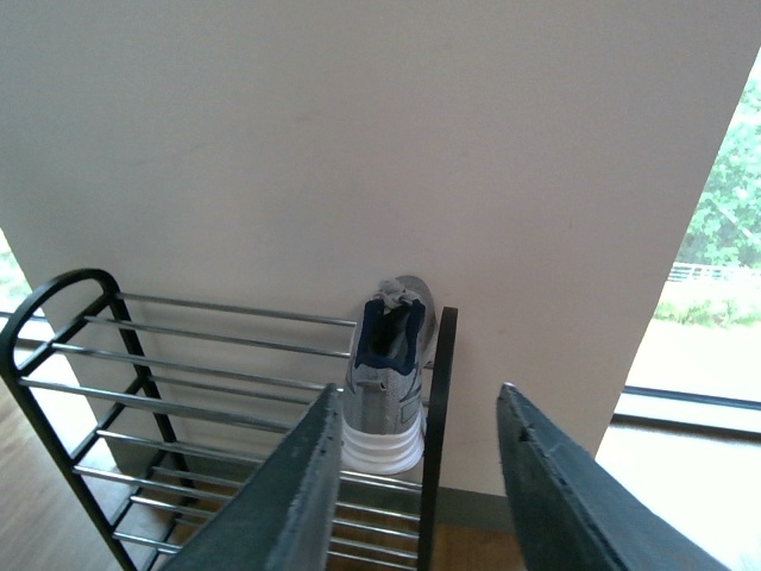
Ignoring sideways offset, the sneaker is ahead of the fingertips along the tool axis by 30.0 cm.
